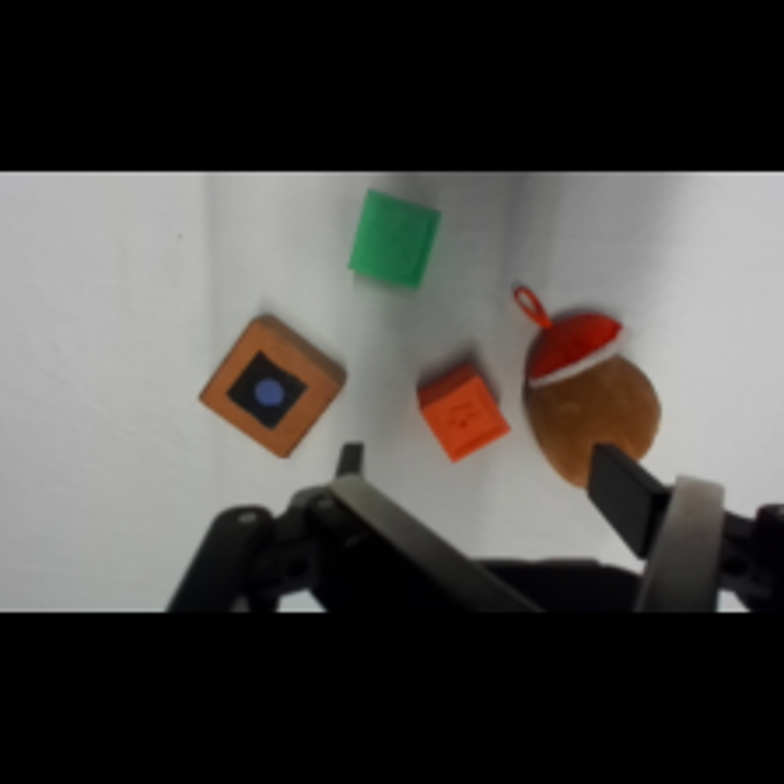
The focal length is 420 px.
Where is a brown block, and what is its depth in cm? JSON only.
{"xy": [271, 362], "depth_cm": 34.8}
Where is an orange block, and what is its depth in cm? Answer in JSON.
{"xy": [460, 411], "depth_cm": 34.9}
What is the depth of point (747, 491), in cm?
42.2
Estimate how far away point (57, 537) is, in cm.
43.6
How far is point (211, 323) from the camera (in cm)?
37.6
